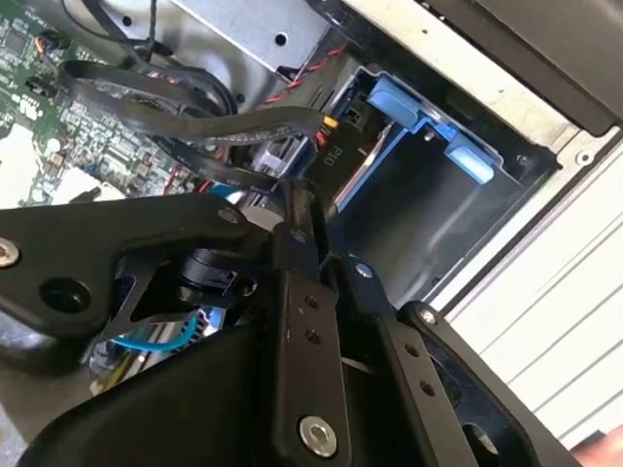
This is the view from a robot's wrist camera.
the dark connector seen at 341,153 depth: 15.9 centimeters.
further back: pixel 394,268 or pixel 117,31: Pixel 117,31.
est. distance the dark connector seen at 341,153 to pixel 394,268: 7.3 centimeters.
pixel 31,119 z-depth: 29.0 centimeters.
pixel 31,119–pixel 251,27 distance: 18.5 centimeters.
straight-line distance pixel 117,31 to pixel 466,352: 26.7 centimeters.
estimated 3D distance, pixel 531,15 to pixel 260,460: 12.6 centimeters.
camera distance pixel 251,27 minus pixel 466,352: 8.0 centimeters.
